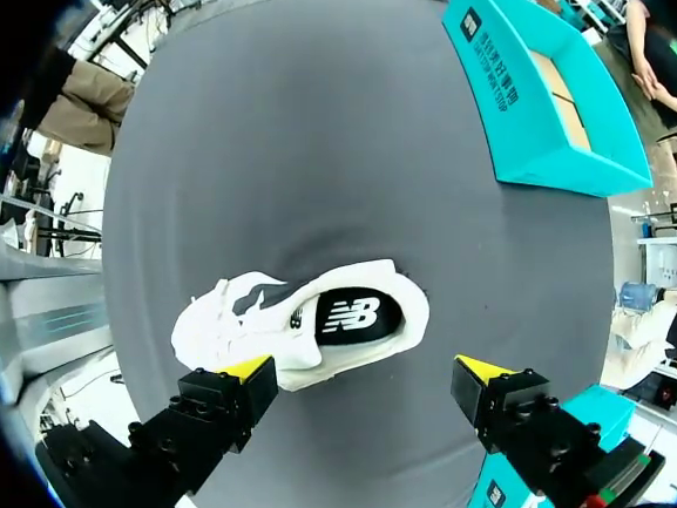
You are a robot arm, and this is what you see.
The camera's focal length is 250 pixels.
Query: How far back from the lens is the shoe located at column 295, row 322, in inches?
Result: 7.1
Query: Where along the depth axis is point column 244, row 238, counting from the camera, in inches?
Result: 11.1
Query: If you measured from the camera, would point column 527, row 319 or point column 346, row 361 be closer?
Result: point column 346, row 361
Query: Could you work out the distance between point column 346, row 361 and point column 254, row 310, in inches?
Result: 3.6
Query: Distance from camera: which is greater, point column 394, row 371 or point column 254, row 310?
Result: point column 394, row 371
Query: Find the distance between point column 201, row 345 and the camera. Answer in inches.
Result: 8.6
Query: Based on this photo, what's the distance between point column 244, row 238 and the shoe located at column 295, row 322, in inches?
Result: 5.8
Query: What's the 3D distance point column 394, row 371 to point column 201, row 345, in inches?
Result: 8.9
